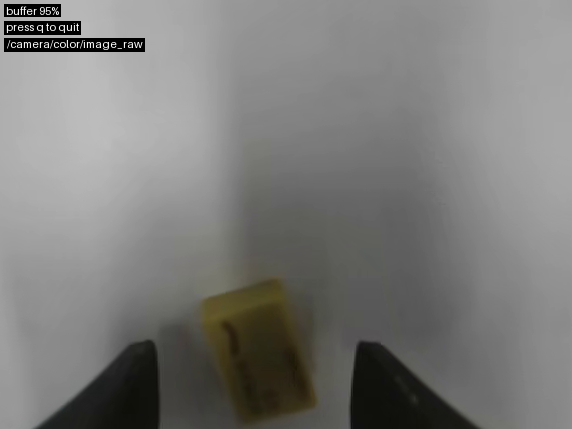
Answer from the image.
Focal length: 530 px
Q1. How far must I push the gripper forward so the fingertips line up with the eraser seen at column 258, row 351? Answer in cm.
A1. 1.1 cm

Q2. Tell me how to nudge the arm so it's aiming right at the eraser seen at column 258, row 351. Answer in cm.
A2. 0.1 cm right and 0.5 cm up

